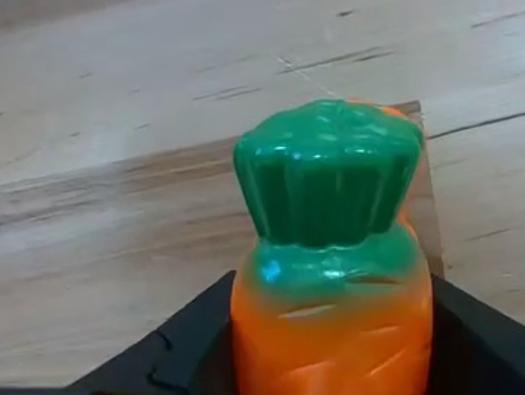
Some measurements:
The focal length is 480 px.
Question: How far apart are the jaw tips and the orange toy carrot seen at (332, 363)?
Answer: About 3 centimeters.

